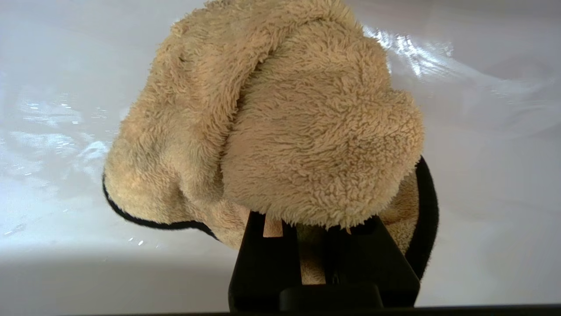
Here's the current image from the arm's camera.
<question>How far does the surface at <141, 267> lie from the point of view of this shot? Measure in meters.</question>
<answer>0.214 meters</answer>
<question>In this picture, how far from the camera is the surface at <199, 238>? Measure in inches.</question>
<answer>8.4 inches</answer>
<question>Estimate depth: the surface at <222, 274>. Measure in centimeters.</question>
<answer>21.9 centimeters</answer>
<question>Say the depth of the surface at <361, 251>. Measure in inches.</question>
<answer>3.1 inches</answer>
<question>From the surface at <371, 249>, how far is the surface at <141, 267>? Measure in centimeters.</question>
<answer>19.7 centimeters</answer>
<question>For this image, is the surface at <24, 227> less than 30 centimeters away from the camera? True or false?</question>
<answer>true</answer>
